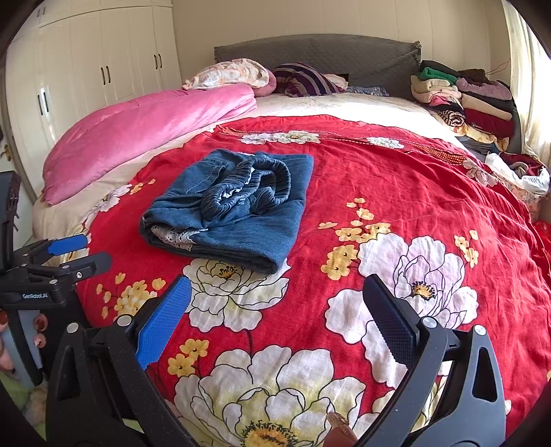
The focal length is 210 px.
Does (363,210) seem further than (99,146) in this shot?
No

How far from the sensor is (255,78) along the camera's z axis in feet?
3.934

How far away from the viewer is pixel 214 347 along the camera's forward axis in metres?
0.151

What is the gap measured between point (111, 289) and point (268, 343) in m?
0.210

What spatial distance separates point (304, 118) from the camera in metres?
0.628

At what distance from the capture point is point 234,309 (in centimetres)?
17.6

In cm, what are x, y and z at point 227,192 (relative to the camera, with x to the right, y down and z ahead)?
(-5.3, -3.1, 23.0)

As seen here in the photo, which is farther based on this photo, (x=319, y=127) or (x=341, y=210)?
(x=319, y=127)

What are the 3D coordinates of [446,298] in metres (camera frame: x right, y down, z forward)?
(0.167, 0.077, 0.146)

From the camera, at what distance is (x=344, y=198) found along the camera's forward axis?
0.946 feet

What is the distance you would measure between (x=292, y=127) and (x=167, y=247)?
1.638 feet

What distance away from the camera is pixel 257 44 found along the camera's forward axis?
1.633m

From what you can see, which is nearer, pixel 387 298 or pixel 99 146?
pixel 387 298

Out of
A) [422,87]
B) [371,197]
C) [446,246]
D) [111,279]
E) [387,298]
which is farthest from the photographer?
[422,87]

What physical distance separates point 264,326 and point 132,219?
0.913ft

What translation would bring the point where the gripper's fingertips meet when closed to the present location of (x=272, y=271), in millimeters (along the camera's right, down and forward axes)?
(-3, 11, 62)

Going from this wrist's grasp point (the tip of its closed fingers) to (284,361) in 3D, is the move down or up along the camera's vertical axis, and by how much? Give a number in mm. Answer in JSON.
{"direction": "down", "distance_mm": 72}

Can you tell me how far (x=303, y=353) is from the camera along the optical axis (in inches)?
5.49

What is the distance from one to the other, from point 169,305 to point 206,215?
5.69 inches

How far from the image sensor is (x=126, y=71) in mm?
1520

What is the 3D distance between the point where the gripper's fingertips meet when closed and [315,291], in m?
0.067

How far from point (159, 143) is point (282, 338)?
2.528 ft

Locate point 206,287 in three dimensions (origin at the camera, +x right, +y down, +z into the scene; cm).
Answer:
(-6.8, 6.7, 19.5)

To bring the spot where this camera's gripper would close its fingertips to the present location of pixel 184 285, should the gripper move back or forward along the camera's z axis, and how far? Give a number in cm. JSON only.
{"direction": "back", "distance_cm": 2.6}

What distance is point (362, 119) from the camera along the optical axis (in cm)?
67.1

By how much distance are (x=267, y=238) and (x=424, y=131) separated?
2.443 ft

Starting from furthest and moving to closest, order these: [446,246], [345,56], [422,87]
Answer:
[345,56], [422,87], [446,246]
